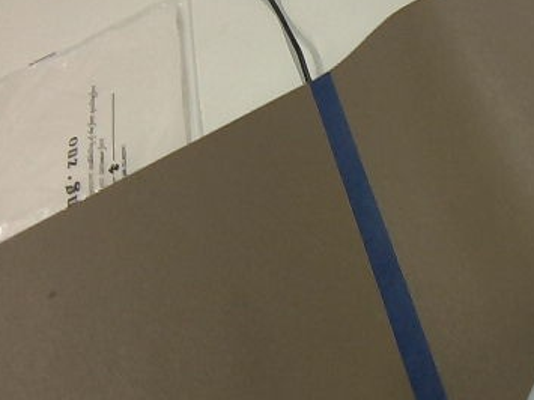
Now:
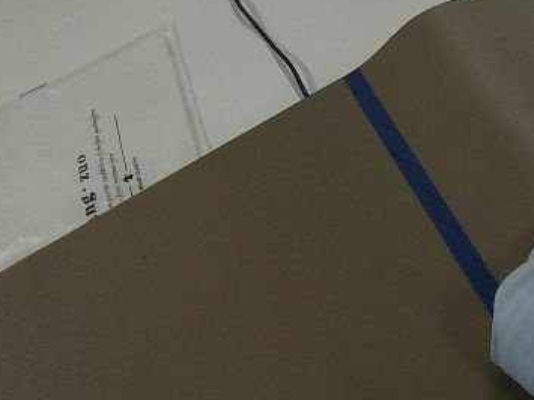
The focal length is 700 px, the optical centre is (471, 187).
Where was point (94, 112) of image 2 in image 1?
[94, 88]
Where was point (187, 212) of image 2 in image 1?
[104, 240]
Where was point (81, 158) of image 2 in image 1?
[73, 141]
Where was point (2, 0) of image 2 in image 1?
out of view
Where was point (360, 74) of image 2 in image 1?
[330, 78]
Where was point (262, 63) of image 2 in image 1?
[270, 44]
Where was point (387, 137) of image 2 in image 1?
[342, 168]
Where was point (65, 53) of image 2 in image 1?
[78, 19]
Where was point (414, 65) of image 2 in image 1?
[392, 72]
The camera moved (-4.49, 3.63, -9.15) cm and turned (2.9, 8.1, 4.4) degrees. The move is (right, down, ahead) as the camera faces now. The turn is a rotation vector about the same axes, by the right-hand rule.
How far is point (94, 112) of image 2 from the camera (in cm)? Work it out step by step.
Same point in image 1: (94, 88)
Lens distortion: small
With the camera's turn undone = (94, 88) rotated by (-2.9, -8.1, -4.4) degrees = (-49, 152)
Shift in x = -49 − 94 = -143 px
Pixels from centre = -49 − 471 = -520 px
Depth = (focal length × move right − pixels from centre × move ahead) / shift = (700 × (-4.49) − (-520) × (-9.15)) / (-143) = (-3143 − 4758) / (-143) = -7901 / (-143) = 55.3 cm
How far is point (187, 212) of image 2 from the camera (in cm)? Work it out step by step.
Same point in image 1: (104, 240)
Lens distortion: small
With the camera's turn undone = (104, 240) rotated by (-2.9, -8.1, -4.4) degrees = (-29, 317)
Shift in x = -29 − 187 = -216 px
Pixels from centre = -29 − 471 = -500 px
Depth = (focal length × move right − pixels from centre × move ahead) / shift = (700 × (-4.49) − (-500) × (-9.15)) / (-216) = (-3143 − 4575) / (-216) = -7718 / (-216) = 35.7 cm
